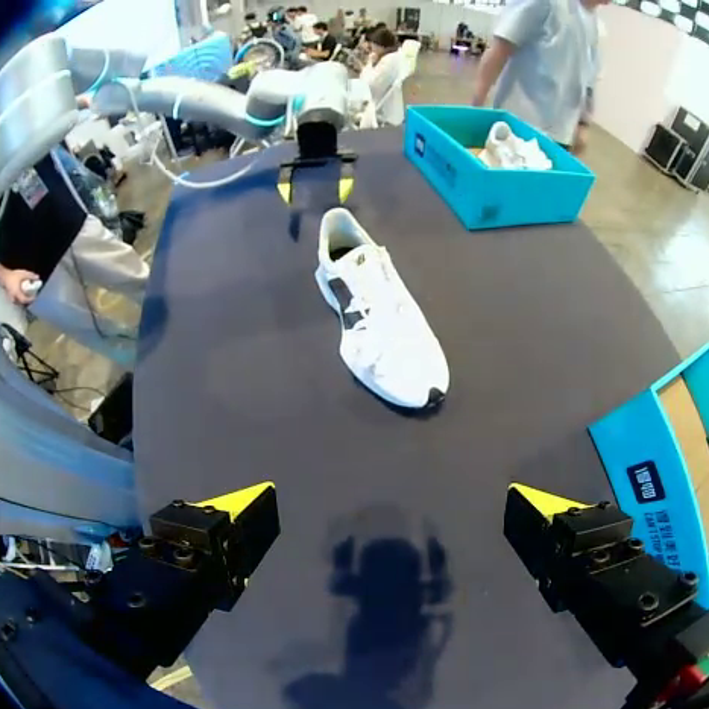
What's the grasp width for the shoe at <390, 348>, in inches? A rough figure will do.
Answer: 4 inches
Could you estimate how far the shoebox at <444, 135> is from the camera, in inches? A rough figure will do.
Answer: 19 inches
